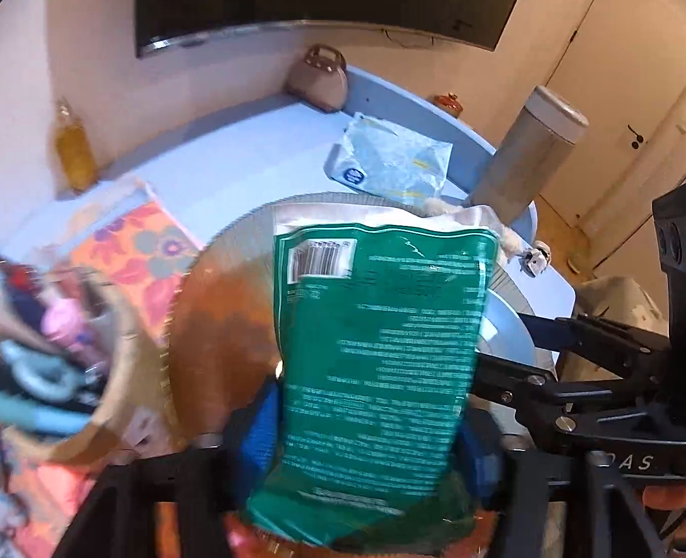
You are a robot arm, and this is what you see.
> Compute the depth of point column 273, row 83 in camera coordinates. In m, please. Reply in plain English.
The range from the camera to point column 273, row 83 is 0.438m.
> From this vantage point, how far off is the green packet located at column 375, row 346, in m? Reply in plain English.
By my estimate, the green packet located at column 375, row 346 is 0.086m from the camera.
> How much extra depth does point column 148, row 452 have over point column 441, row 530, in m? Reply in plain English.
Seen from the camera, point column 148, row 452 lies further off than point column 441, row 530 by about 0.057m.
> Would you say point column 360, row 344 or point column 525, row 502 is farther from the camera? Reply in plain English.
Of point column 360, row 344 and point column 525, row 502, the more distant from the viewpoint is point column 360, row 344.
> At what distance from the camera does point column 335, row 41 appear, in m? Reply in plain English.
By my estimate, point column 335, row 41 is 0.447m from the camera.
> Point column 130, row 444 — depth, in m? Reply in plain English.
The range from the camera to point column 130, row 444 is 0.108m.
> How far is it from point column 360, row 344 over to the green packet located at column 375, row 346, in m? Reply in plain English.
The distance separating point column 360, row 344 and the green packet located at column 375, row 346 is roughly 0.004m.
